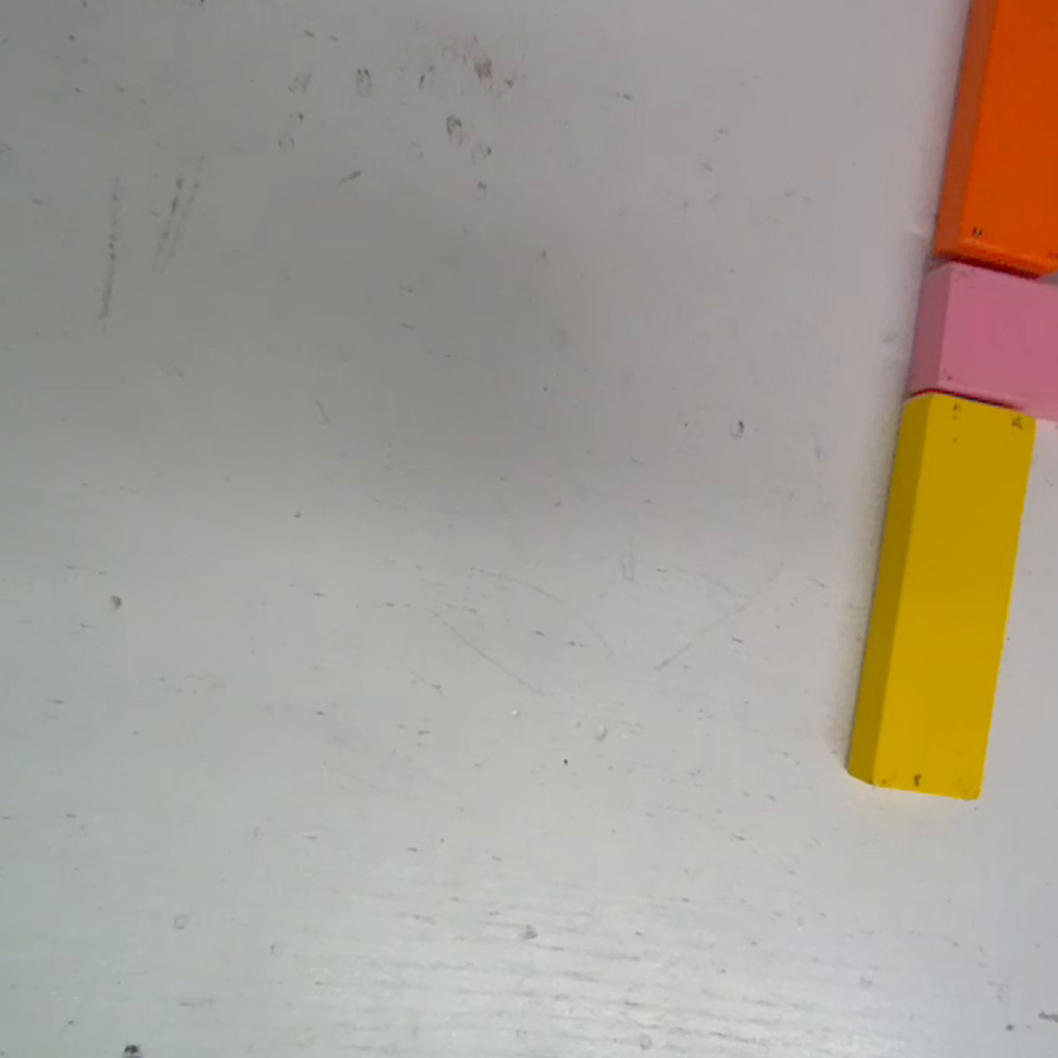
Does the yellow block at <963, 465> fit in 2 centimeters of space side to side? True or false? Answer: false
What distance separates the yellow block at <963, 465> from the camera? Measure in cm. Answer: I'd estimate 23.4 centimeters.
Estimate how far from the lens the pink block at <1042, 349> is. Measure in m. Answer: That's 0.236 meters.
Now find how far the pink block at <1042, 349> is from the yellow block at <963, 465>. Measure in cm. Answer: 3.3 centimeters or so.
